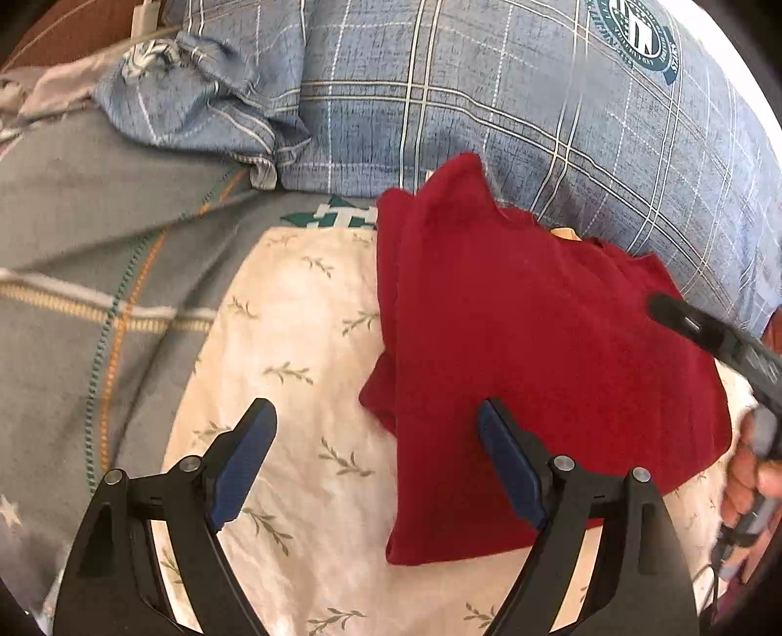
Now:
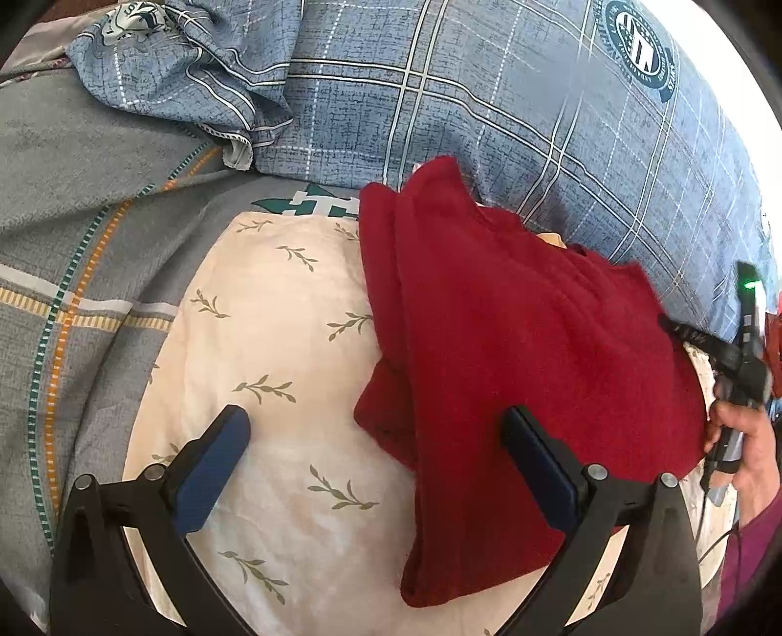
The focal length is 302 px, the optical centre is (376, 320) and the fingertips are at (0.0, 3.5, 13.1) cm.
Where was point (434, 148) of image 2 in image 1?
[443, 155]
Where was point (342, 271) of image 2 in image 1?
[356, 275]
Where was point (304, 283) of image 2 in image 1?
[322, 287]
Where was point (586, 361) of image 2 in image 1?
[592, 353]
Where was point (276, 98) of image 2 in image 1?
[293, 122]
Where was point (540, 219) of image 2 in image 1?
[554, 215]
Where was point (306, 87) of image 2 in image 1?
[319, 108]
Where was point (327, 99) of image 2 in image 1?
[340, 118]
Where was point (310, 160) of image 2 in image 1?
[331, 175]
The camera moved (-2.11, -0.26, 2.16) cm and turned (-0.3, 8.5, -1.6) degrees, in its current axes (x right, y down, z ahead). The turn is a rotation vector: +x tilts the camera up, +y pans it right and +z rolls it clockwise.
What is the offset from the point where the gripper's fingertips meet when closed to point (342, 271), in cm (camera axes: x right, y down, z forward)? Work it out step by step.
In image 1: (356, 275)
Lens distortion: small
Corrected for the turn = (356, 275) rotated by (0.3, -8.5, 1.6) degrees = (312, 271)
Shift in x = 312 - 342 = -30 px
Pixels from centre = 312 - 376 = -64 px
Depth = (focal length × move right - pixels from centre × move ahead) / shift = (302 × (-2.11) - (-64) × 2.16) / (-30) = (-637.22 - (-138.24)) / (-30) = -498.98 / (-30) = 16.6 cm
Right of the camera = (x - centre x) × depth / focal length = (342 - 376) × 16.6 / 302 = -1.9 cm
Down from the camera = (y - centre y) × depth / focal length = (271 - 320) × 16.6 / 302 = -2.7 cm
From the fingertips = (right, down, depth) - fingertips = (-1.9, -2.7, 16.6) - (0.0, 3.5, 13.1) = (-1.9, -6.2, 3.5) cm
Between the fingers? no
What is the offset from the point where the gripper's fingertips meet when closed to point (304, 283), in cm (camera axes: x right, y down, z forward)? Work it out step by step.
In image 1: (322, 287)
Lens distortion: small
Corrected for the turn = (322, 287) rotated by (0.3, -8.5, 1.6) degrees = (275, 282)
Shift in x = 275 - 304 = -29 px
Pixels from centre = 275 - 376 = -101 px
Depth = (focal length × move right - pixels from centre × move ahead) / shift = (302 × (-2.11) - (-101) × 2.16) / (-29) = (-637.22 - (-218.16)) / (-29) = -419.06 / (-29) = 14.5 cm
Right of the camera ≈ -3.6 cm
Down from the camera ≈ -1.8 cm
From the fingertips = (right, down, depth) - fingertips = (-3.6, -1.8, 14.5) - (0.0, 3.5, 13.1) = (-3.6, -5.3, 1.4) cm
Between the fingers? no
